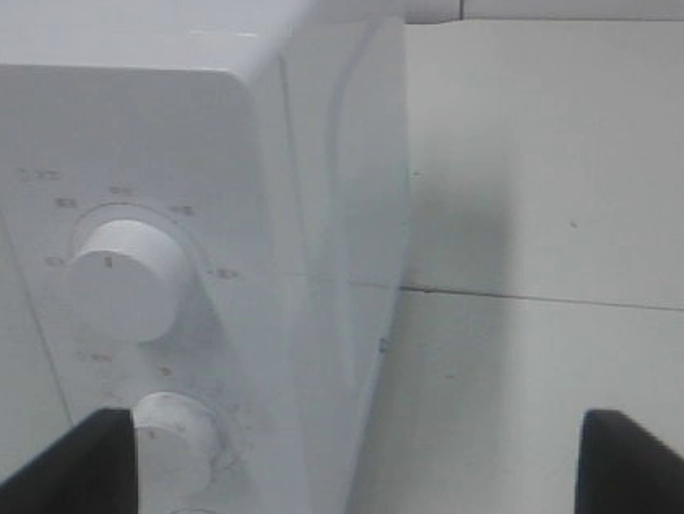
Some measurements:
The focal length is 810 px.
[request] i need the depth for the surface at (95, 38)
[inches] Tell me briefly.
[reply] Along the camera's viewing axis, the surface at (95, 38) is 10.0 inches out.
[request] How far is the surface at (611, 39) from me, looking through this camera in inches? Tell me briefly.
[reply] The surface at (611, 39) is at a depth of 38.1 inches.
[request] what depth is the surface at (119, 339) at
[inches] Tell me briefly.
[reply] Relative to the camera, the surface at (119, 339) sits at a depth of 10.5 inches.
[request] Give me the range from the camera to the surface at (660, 130). [inches] Tell me briefly.
[reply] The surface at (660, 130) lies at roughly 29.7 inches from the camera.
[request] Estimate the distance that separates the surface at (670, 381) and the surface at (95, 38). [inches] Tell me briefly.
[reply] The surface at (670, 381) and the surface at (95, 38) are 14.7 inches apart.
